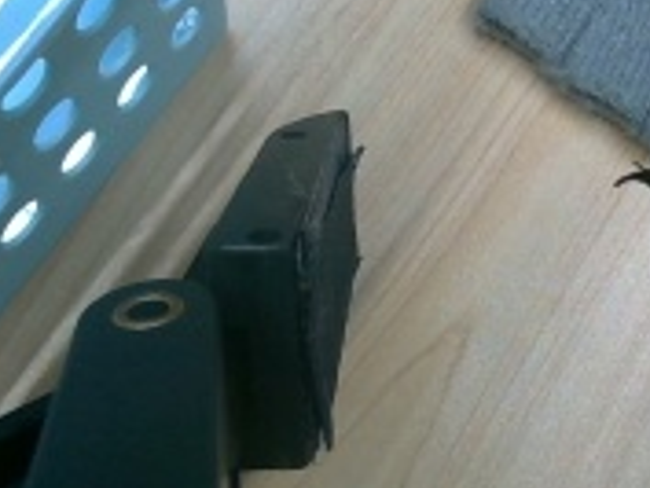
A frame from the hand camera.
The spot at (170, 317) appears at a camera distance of 0.077m.
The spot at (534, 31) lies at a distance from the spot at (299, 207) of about 0.106m.
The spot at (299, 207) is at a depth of 0.087m.
